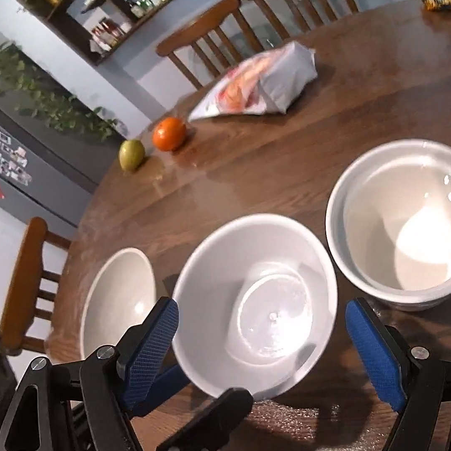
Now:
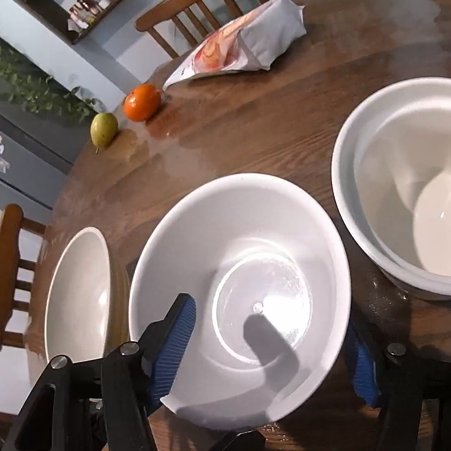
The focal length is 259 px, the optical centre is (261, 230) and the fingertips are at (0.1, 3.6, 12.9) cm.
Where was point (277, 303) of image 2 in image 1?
[288, 312]
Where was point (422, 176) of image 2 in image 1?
[404, 215]
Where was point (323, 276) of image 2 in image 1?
[322, 293]
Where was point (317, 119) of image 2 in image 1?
[325, 162]
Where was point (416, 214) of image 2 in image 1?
[398, 244]
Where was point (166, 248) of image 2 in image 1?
[200, 272]
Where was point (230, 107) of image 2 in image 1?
[251, 146]
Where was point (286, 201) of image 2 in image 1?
[295, 235]
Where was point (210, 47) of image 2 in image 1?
[232, 89]
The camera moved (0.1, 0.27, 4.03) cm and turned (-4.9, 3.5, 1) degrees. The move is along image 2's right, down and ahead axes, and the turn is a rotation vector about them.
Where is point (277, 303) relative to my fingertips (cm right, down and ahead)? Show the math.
In image 1: (288, 312)
Lens distortion: too large to triangulate
Estimated depth ≈ 13.2 cm
Right of the camera = (x − centre x) × depth ÷ focal length = (277 − 261) × 13.2 ÷ 259 = 0.8 cm
Down from the camera = (y − centre y) × depth ÷ focal length = (303 − 230) × 13.2 ÷ 259 = 3.7 cm
From the fingertips = (right, down, depth) − fingertips = (0.8, 3.7, 13.2) − (0.1, 3.6, 12.9) = (0.7, 0.1, 0.3) cm
Between the fingers? yes
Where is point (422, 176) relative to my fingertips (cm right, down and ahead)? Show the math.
In image 1: (404, 215)
Lens distortion: too large to triangulate
Estimated depth ≈ 11.1 cm
Right of the camera ≈ 8.2 cm
Down from the camera ≈ -2.7 cm
From the fingertips = (right, down, depth) − fingertips = (8.2, -2.7, 11.1) − (0.1, 3.6, 12.9) = (8.1, -6.3, -1.8) cm
Between the fingers? no
